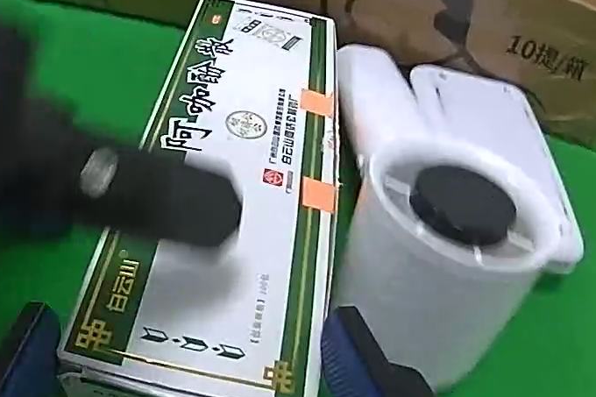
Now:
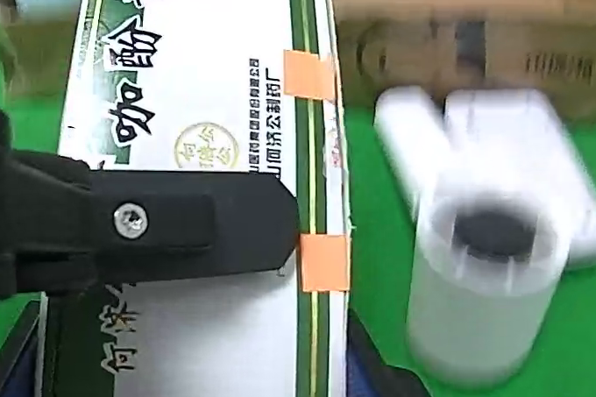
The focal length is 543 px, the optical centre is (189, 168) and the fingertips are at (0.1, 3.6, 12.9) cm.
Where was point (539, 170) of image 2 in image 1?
[515, 159]
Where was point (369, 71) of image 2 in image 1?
[333, 8]
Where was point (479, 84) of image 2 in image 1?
[452, 62]
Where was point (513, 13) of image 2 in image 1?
out of view
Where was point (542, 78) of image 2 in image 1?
[526, 68]
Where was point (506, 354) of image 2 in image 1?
[461, 351]
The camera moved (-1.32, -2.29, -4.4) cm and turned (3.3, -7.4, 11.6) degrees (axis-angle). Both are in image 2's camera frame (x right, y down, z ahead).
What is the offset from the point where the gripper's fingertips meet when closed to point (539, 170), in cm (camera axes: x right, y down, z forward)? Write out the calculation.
Match in image 1: (515, 159)
Lens distortion: too large to triangulate
Depth ~ 22.1 cm
Right of the camera ~ 16.8 cm
Down from the camera ~ 0.1 cm
Offset = (right, down, depth) - fingertips = (16.8, 0.1, 22.1) - (0.1, 3.6, 12.9) = (16.7, -3.5, 9.2) cm
Would the fingertips close on that exact spot? no
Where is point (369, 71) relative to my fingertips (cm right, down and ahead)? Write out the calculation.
Match in image 1: (333, 8)
Lens distortion: noticeable, but triangulation still works here
Without the rotation = (333, 8) rotated by (-3.3, 7.4, -11.6) degrees = (374, 2)
Shift in y = 2 - 71 = -69 px
Pixels from centre = 2 - 168 = -166 px
Depth = (focal length * move down - pixels from centre * move ahead) / shift = (543 * (-2.29) - (-166) * (-4.4)) / (-69) = (-1243.47 - 730.4) / (-69) = -1973.87 / (-69) = 28.6 cm
Right of the camera ~ 10.0 cm
Down from the camera ~ -5.4 cm
Offset = (right, down, depth) - fingertips = (10.0, -5.4, 28.6) - (0.1, 3.6, 12.9) = (9.9, -9.0, 15.7) cm
Would the fingertips close on that exact spot? no
